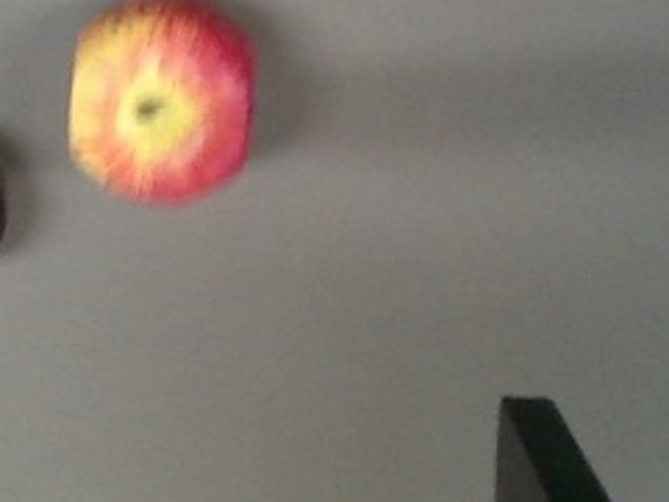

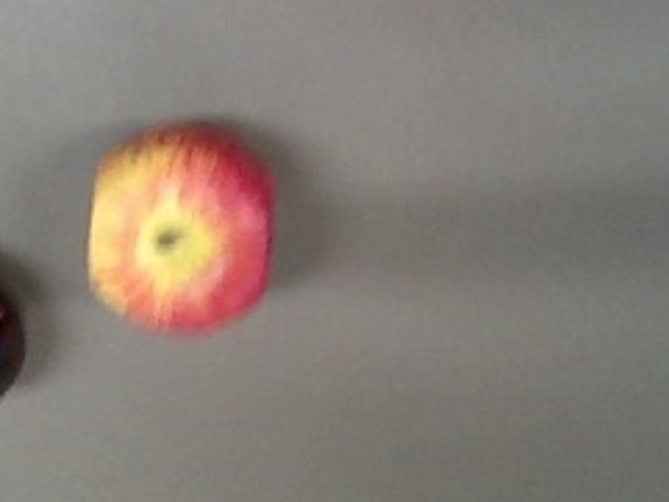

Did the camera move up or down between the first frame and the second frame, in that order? up
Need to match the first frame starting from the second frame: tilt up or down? down
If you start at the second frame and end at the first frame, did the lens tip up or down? down
